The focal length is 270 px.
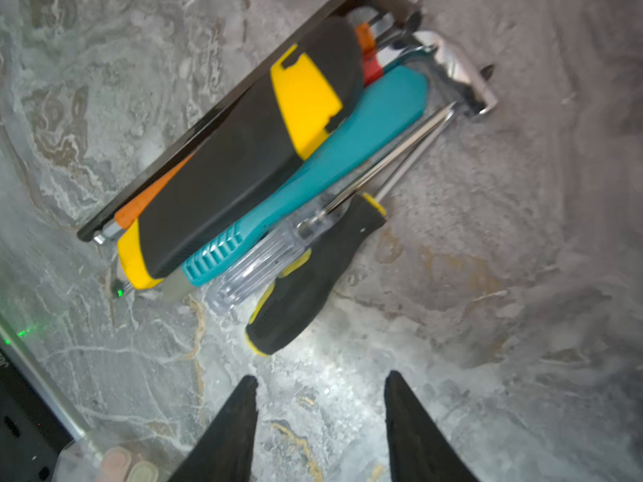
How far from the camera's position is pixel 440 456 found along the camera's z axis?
6.2cm

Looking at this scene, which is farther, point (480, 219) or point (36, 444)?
point (36, 444)

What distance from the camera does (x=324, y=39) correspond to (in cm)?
10.6

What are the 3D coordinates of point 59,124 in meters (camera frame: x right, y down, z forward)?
(-0.161, -0.067, 0.160)

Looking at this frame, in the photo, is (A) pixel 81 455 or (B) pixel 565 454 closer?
(B) pixel 565 454

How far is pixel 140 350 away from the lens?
161mm

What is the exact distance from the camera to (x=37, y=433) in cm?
16.6

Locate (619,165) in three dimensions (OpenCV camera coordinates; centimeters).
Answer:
(12.4, -3.0, 11.5)

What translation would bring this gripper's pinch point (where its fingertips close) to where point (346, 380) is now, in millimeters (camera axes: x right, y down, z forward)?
(16, 19, 46)

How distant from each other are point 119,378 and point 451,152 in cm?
22.3

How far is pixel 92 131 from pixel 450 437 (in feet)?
0.825

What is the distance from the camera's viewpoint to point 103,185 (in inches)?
6.20

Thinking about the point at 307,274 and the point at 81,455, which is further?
the point at 81,455

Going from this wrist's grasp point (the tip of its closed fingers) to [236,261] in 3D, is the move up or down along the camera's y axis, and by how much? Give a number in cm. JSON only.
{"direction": "up", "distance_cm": 3.9}

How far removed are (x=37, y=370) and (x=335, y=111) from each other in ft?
0.792

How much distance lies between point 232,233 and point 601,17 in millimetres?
180

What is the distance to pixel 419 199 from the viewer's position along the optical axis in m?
0.129

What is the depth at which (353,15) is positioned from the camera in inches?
5.00

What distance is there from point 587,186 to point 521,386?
88 mm

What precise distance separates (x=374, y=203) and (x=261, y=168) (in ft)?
0.165

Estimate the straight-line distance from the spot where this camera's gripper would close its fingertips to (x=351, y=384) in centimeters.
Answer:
5.3

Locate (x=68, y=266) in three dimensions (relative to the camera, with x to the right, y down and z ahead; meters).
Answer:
(-0.159, 0.015, 0.166)

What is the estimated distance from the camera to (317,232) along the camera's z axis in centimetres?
13.0

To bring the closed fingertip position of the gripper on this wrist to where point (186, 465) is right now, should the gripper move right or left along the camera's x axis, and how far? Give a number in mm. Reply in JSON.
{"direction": "left", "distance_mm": 27}

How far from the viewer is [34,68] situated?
160 millimetres
